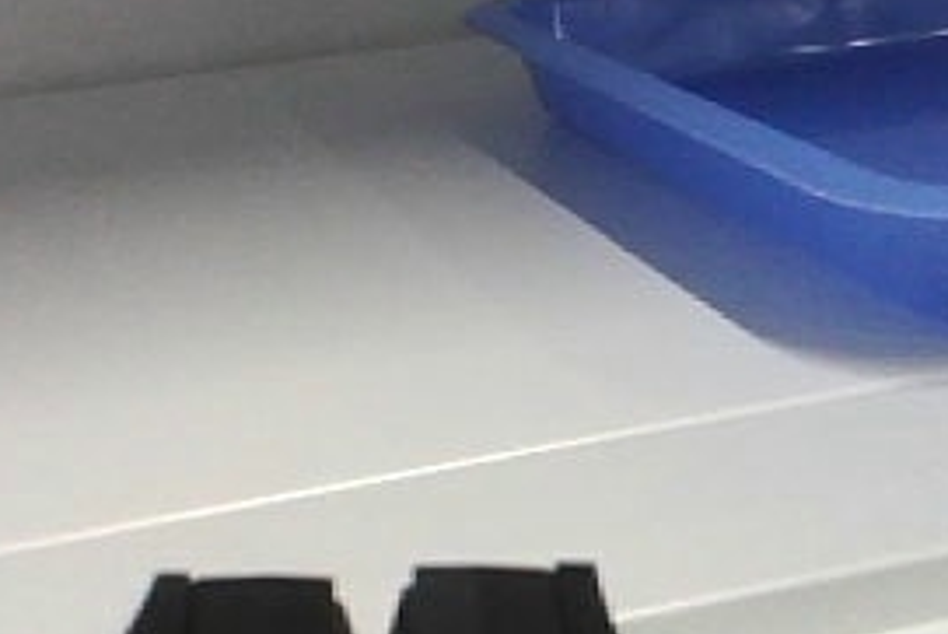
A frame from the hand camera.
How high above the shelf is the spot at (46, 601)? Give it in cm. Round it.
0
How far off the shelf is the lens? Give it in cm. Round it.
12
